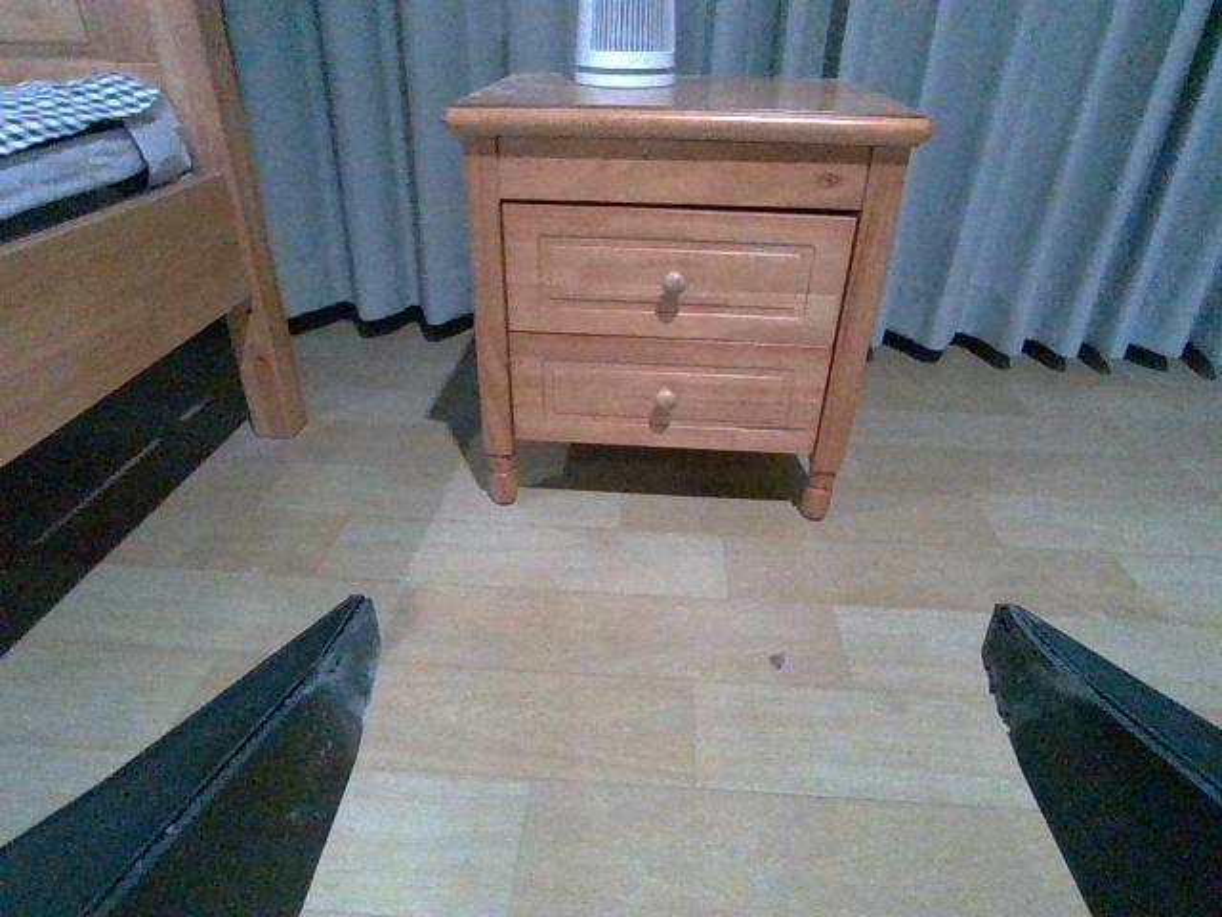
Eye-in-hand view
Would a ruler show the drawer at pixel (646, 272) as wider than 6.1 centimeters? Yes
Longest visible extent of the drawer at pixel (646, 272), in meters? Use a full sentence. Judging from the image, the drawer at pixel (646, 272) is about 0.360 meters long.
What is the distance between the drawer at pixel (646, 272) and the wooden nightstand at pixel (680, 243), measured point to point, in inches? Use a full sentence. Going straight from the drawer at pixel (646, 272) to the wooden nightstand at pixel (680, 243) covers 1.8 inches.
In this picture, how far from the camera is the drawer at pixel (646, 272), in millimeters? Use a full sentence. The drawer at pixel (646, 272) has a depth from the camera of 814 millimeters.
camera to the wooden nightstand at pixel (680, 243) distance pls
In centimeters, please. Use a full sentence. The range from the camera to the wooden nightstand at pixel (680, 243) is 79.9 centimeters.
